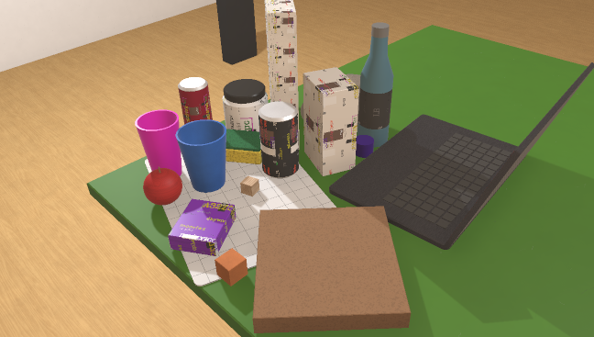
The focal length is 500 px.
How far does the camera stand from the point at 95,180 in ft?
2.921

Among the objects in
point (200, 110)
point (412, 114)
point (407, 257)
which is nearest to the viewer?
point (407, 257)

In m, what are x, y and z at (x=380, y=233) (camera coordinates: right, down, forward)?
(0.121, 0.093, 0.716)

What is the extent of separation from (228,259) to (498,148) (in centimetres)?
54.9

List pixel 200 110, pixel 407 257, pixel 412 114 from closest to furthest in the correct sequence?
pixel 407 257
pixel 200 110
pixel 412 114

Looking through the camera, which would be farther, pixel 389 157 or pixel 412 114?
pixel 412 114

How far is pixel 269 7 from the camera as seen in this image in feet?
2.677

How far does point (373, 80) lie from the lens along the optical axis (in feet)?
2.877

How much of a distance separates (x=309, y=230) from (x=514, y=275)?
291 millimetres

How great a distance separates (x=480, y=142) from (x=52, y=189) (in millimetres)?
1907

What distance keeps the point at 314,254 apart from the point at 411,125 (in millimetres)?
426

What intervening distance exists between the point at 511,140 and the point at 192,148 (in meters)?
0.611

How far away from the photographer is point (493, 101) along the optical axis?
3.596 ft

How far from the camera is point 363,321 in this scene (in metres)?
0.611

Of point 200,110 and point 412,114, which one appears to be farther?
point 412,114

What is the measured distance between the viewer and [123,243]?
1.917 m

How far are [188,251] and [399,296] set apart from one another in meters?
0.309

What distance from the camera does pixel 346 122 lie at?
2.743ft

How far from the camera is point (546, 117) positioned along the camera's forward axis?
0.639m

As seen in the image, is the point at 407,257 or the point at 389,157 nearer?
the point at 407,257

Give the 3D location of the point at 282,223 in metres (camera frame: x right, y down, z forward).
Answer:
(-0.021, 0.081, 0.738)

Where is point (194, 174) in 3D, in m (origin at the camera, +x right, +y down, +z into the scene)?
(-0.169, 0.010, 0.827)

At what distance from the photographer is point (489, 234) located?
754mm
